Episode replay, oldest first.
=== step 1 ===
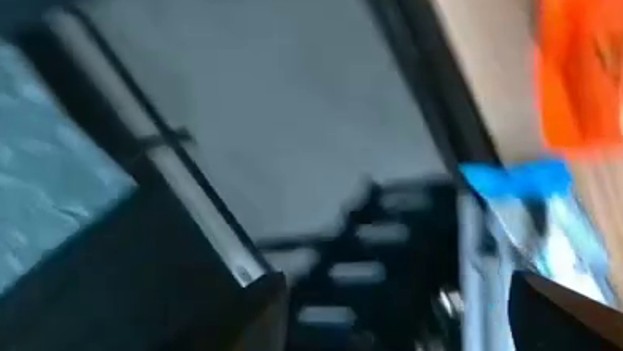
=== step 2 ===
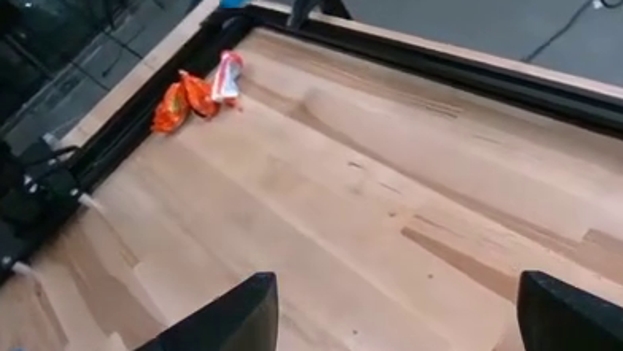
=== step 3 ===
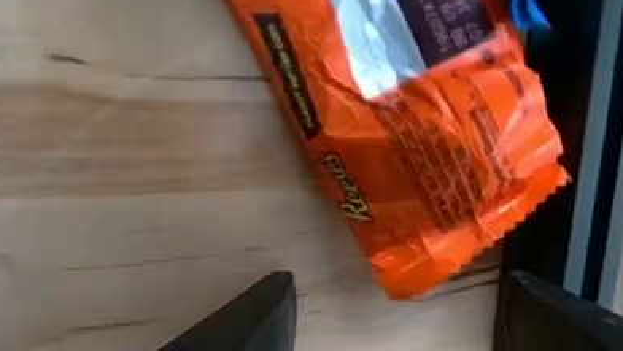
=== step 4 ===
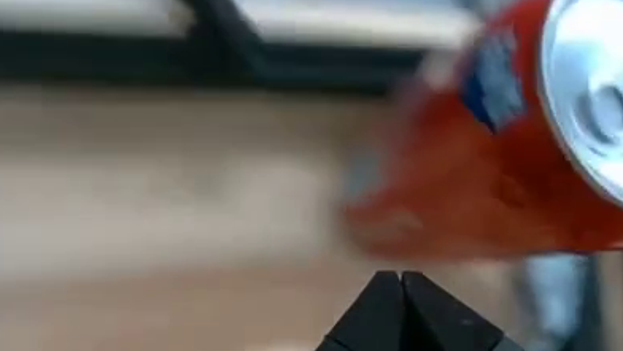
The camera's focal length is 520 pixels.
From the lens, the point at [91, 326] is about 183mm away.
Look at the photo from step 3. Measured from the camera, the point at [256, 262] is 104mm away.
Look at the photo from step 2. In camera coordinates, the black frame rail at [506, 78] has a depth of 418mm.
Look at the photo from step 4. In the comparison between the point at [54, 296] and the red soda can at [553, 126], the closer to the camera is the red soda can at [553, 126].
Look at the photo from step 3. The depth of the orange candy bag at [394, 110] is 91mm.
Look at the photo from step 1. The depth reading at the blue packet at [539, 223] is 175mm.
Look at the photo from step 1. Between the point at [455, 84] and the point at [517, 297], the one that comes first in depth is the point at [517, 297].
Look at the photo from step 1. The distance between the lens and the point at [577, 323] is 75mm.
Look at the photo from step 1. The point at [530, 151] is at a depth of 166mm.
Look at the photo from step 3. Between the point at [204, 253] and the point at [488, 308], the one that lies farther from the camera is the point at [488, 308].
